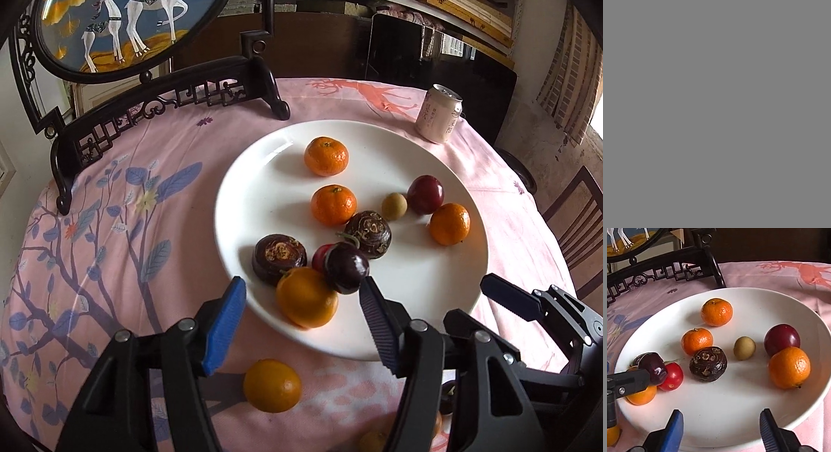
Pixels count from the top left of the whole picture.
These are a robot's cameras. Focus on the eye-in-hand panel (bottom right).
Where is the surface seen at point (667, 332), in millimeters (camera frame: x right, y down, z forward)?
(-78, -12, 286)

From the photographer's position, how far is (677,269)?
44.4cm

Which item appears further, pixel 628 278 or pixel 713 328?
pixel 628 278

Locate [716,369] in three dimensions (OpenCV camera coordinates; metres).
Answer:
(-0.003, 0.030, 0.196)

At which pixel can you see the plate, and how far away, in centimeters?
(821,336), 19.9 centimeters

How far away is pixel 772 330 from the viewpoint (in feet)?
0.67

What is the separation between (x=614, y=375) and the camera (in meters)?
0.12

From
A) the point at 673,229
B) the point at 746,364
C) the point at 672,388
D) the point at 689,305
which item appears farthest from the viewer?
the point at 673,229

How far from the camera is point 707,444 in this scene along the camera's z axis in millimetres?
131

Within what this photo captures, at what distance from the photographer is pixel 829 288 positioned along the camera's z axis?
0.35 meters

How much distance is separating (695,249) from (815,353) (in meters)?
0.35

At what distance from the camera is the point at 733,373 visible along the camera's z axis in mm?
211

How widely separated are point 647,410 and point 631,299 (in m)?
0.37

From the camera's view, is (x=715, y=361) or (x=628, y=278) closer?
(x=715, y=361)

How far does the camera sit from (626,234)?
364mm

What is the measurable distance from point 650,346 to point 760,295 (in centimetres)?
17.8

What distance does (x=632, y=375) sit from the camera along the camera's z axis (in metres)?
0.14

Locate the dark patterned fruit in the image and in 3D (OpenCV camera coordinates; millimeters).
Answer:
(708, 365), at (-11, 25, 197)

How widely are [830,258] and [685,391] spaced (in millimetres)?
1004
